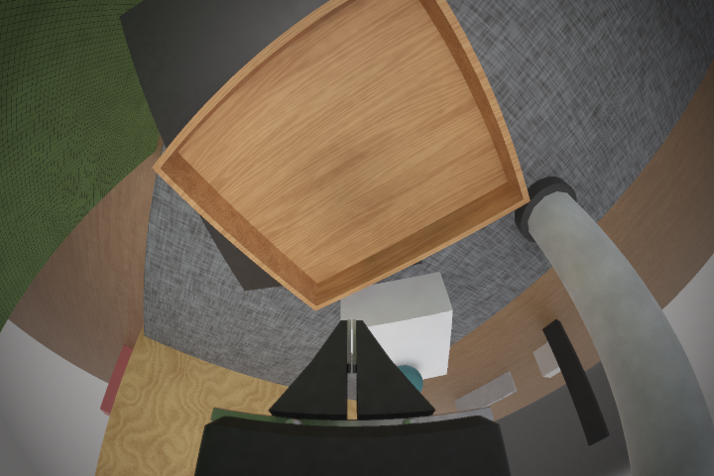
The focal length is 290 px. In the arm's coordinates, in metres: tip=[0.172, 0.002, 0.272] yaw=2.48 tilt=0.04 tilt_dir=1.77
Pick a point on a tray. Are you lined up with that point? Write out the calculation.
Tray: at (350, 148)
Where the gripper would land: (345, 157)
Gap right in the picture ~ 0.005 m
Gap up in the picture ~ 0.009 m
Picture right, in the arm's axes = (cos(yaw), sin(yaw)) = (cos(2.48), sin(2.48)) = (-0.789, 0.614)
Picture up, in the arm's axes = (-sin(yaw), cos(yaw)) = (-0.614, -0.789)
Move = gap right * picture right + gap up * picture up = 0.005 * (-0.789, 0.614) + 0.009 * (-0.614, -0.789) = (-0.009, -0.004) m
Target = tip + move = (0.172, 0.002) + (-0.009, -0.004) = (0.163, -0.002) m
Distance to move = sqrt((-0.009)**2 + (-0.004)**2) = 0.010 m
Lined up (within 0.02 m)? 0.010 < 0.02, so yes
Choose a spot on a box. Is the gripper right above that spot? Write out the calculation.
Box: at (407, 320)
Where the gripper would land: (345, 157)
Gap right in the picture ~ 0.070 m
Gap up in the picture ~ -0.174 m
Picture right, in the arm's axes = (cos(yaw), sin(yaw)) = (cos(2.48), sin(2.48)) = (-0.789, 0.614)
Picture up, in the arm's axes = (-sin(yaw), cos(yaw)) = (-0.614, -0.789)
Move = gap right * picture right + gap up * picture up = 0.070 * (-0.789, 0.614) + (-0.174) * (-0.614, -0.789) = (0.052, 0.180) m
Target = tip + move = (0.172, 0.002) + (0.052, 0.180) = (0.224, 0.182) m
Distance to move = sqrt(0.052**2 + 0.180**2) = 0.187 m
Lined up (within 0.02 m)? 0.187 >= 0.02, so no
